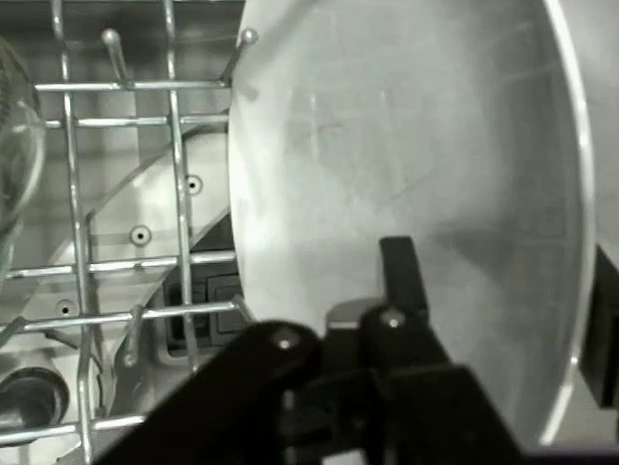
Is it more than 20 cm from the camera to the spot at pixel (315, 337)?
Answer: no
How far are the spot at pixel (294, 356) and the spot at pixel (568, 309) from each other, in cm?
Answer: They're about 6.7 cm apart.
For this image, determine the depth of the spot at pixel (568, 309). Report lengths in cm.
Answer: Around 15.2 cm.
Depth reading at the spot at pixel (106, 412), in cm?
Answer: 32.1 cm from the camera.
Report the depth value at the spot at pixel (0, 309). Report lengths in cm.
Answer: The spot at pixel (0, 309) sits about 30.8 cm away.
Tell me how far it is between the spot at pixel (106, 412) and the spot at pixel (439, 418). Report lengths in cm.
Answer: About 25.6 cm.
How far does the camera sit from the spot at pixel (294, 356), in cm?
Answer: Depth: 11.7 cm.
